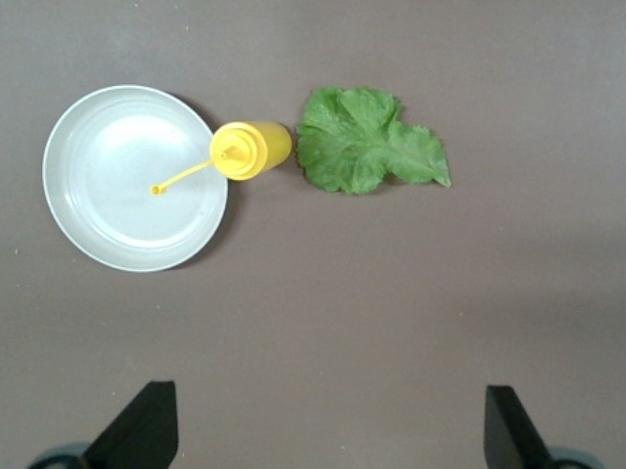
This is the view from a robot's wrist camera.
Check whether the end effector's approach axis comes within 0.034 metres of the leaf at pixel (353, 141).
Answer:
no
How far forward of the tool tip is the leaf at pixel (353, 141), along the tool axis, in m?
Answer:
roughly 0.404 metres
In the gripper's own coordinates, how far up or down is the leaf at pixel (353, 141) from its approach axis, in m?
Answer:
0.081 metres up
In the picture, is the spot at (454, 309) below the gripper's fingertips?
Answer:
no
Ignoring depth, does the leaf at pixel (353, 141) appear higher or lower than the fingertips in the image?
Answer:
higher
